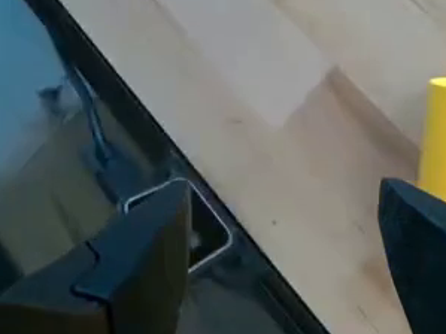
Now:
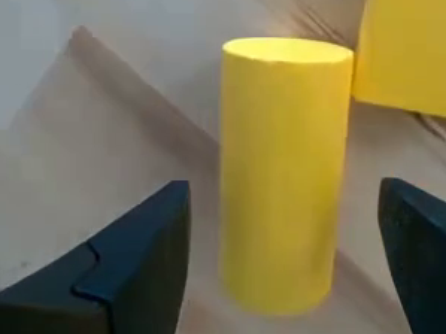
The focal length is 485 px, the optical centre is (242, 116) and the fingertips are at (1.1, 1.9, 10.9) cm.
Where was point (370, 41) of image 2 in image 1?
out of view
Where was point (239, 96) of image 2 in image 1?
[436, 115]
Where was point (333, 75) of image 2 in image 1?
out of view
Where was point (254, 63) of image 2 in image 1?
out of view
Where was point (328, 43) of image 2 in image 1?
out of view
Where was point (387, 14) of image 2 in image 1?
out of view
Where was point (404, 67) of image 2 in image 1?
out of view
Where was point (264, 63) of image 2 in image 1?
out of view
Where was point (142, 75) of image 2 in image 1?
[371, 99]
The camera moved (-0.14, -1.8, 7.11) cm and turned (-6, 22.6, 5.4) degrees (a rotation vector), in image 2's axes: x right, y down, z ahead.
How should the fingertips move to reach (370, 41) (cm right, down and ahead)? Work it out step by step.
In image 1: out of view, so can't triangulate
Estimated depth ≈ 10.4 cm
Right of the camera = (x - centre x) · depth / focal length = (370 - 242) · 10.4 / 485 = 2.7 cm
Down from the camera = (y - centre y) · depth / focal length = (41 - 116) · 10.4 / 485 = -1.6 cm
Offset = (right, down, depth) - fingertips = (2.7, -1.6, 10.4) - (1.1, 1.9, 10.9) = (1.6, -3.5, -0.5) cm
Between the fingers? no
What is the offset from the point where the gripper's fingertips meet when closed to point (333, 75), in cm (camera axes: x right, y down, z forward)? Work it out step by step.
In image 1: out of view, so can't triangulate
Estimated depth ≈ 9.7 cm
Right of the camera = (x - centre x) · depth / focal length = (333 - 242) · 9.7 / 485 = 1.8 cm
Down from the camera = (y - centre y) · depth / focal length = (75 - 116) · 9.7 / 485 = -0.8 cm
Offset = (right, down, depth) - fingertips = (1.8, -0.8, 9.7) - (1.1, 1.9, 10.9) = (0.7, -2.7, -1.2) cm
Between the fingers? no
